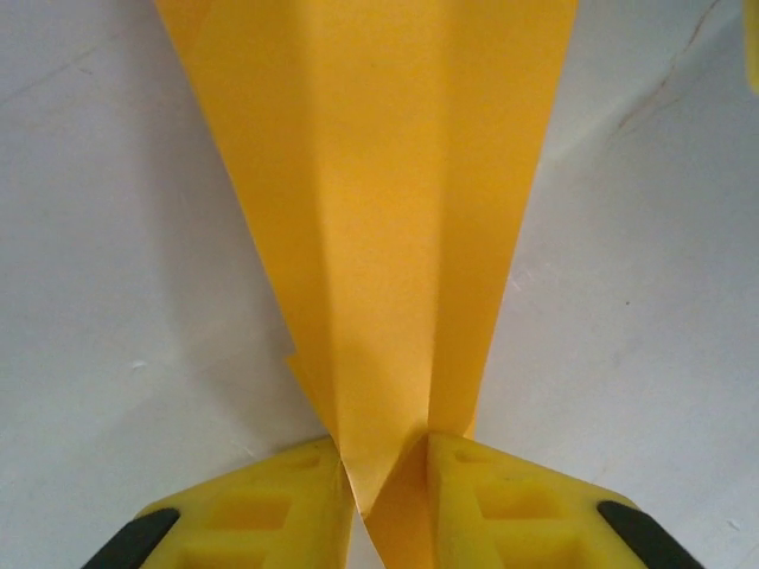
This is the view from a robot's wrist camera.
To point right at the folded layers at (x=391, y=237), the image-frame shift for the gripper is up.
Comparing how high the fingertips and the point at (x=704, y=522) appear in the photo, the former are higher.
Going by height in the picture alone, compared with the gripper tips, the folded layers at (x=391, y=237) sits higher.
